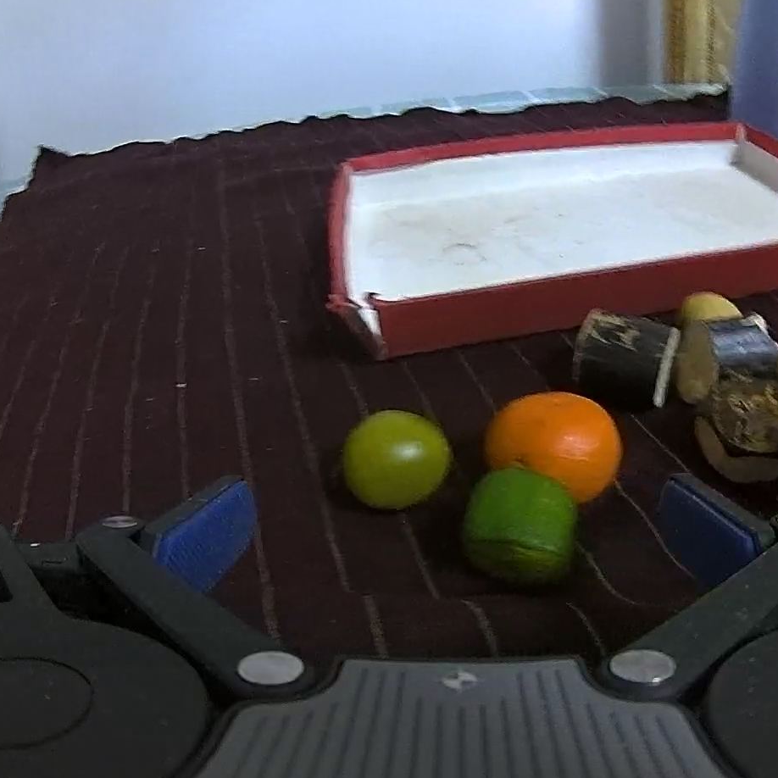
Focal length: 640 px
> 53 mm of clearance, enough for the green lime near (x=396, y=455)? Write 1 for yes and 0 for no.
1
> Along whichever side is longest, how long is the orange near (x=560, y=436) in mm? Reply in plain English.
43 mm.
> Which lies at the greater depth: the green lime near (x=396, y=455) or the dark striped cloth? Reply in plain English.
The more distant is the dark striped cloth.
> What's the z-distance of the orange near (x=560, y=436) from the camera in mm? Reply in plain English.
191 mm, roughly.
